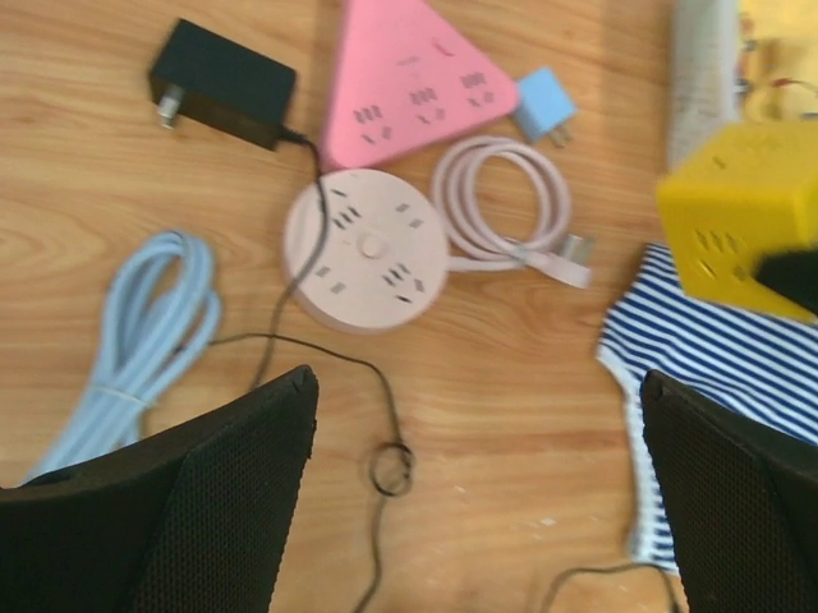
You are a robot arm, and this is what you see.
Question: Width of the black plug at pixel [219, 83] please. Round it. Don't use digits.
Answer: Five centimetres

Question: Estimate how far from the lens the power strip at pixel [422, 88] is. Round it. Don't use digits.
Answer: Thirty-seven centimetres

